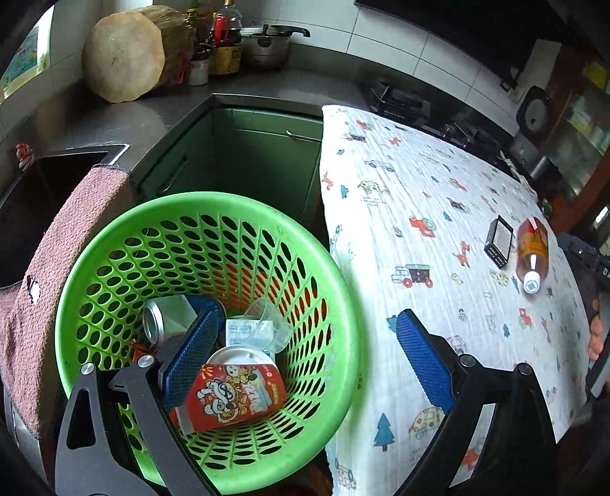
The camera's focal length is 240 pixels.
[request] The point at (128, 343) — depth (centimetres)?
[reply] 20.9 centimetres
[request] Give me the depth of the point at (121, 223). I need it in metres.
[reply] 0.182 metres
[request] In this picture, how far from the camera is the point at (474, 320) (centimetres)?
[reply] 21.1 centimetres
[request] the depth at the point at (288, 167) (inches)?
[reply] 26.8 inches
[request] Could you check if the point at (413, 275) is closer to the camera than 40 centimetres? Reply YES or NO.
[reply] YES
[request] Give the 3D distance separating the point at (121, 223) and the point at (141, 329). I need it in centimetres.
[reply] 15.2 centimetres
